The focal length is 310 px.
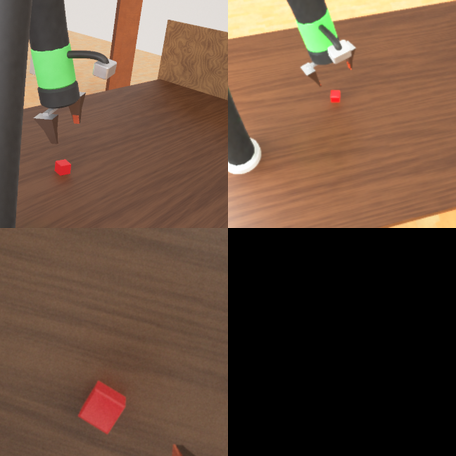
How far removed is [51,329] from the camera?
0.227 metres

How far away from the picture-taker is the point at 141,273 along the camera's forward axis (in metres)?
0.219

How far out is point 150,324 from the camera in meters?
0.223

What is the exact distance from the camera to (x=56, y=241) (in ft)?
0.720

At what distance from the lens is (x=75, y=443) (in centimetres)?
23.7

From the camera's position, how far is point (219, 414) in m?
0.228

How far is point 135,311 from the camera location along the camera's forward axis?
0.731ft
